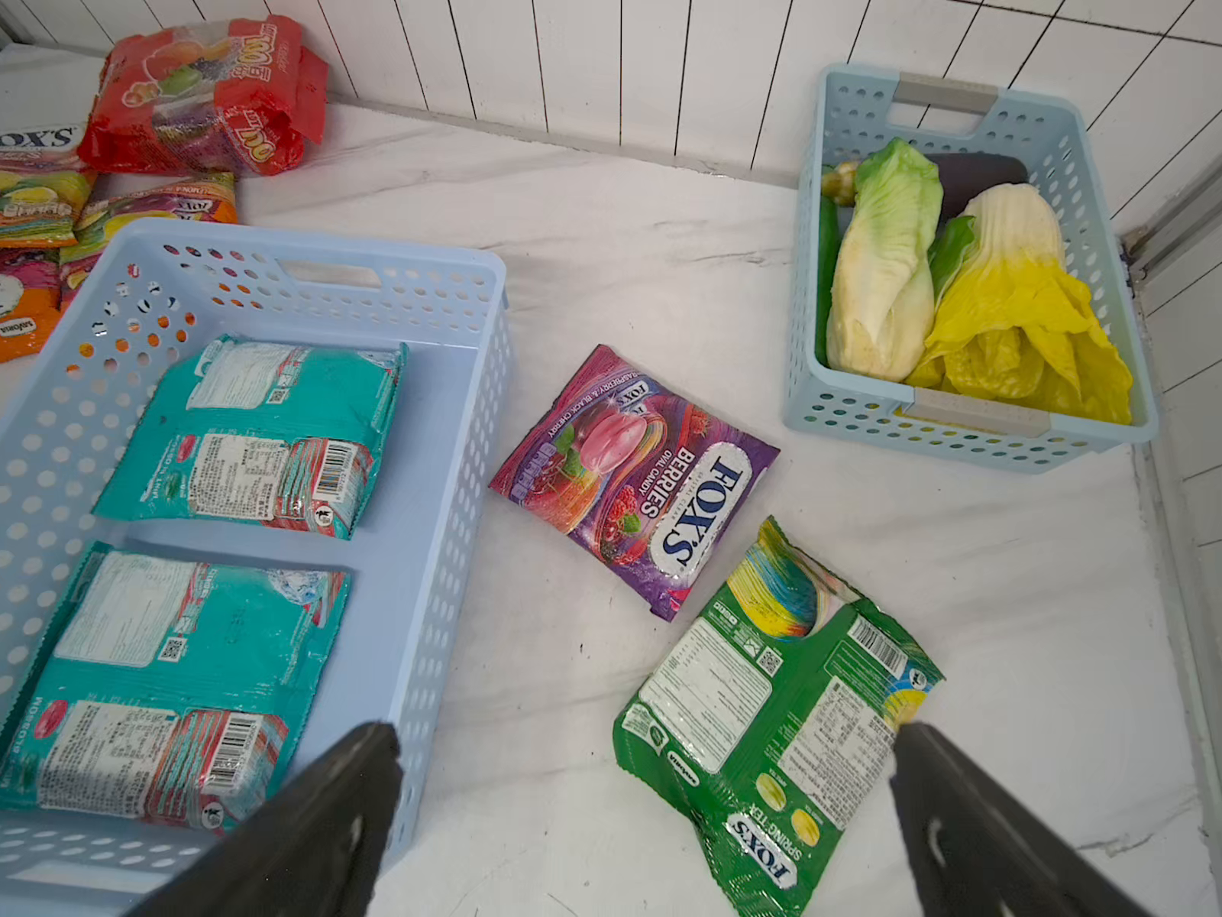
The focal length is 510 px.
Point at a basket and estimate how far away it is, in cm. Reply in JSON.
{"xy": [845, 406], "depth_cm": 33.9}
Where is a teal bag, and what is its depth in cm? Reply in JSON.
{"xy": [265, 422], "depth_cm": 33.5}
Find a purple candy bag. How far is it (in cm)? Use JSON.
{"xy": [637, 472], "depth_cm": 34.1}
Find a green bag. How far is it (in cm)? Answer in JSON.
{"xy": [759, 724], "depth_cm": 29.4}
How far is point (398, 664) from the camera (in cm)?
31.2
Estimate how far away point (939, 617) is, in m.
0.34
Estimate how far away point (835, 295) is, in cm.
33.9
